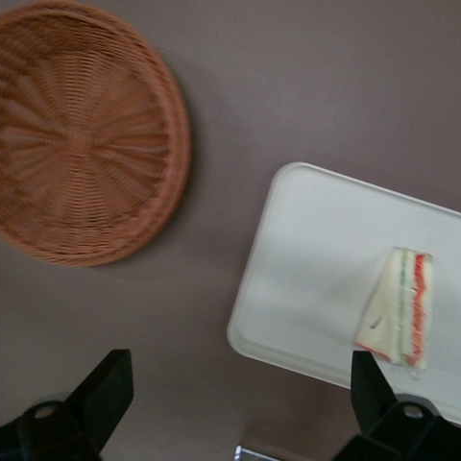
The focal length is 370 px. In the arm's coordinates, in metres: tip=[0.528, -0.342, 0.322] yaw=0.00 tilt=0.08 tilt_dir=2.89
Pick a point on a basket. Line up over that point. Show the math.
Basket: pixel (76, 138)
Spot straight below the gripper: (280, 240)
Offset right in the image ≈ -0.252 m
Offset up in the image ≈ 0.129 m
Image right, in the arm's axes = (cos(yaw), sin(yaw)) = (cos(0.00), sin(0.00)) = (1.000, 0.000)
Image up, in the arm's axes = (-sin(yaw), cos(yaw)) = (0.000, 1.000)
Move = offset right · image right + offset up · image up = -0.252 · (1.000, 0.000) + 0.129 · (0.000, 1.000) = (-0.252, 0.129) m
Goal = tip + move = (0.528, -0.342) + (-0.252, 0.129) = (0.276, -0.213) m
Length of the move = √((-0.252)² + 0.129²) = 0.283 m
Lined up before the move (within 0.02 m)? 0.283 ≥ 0.02, so no
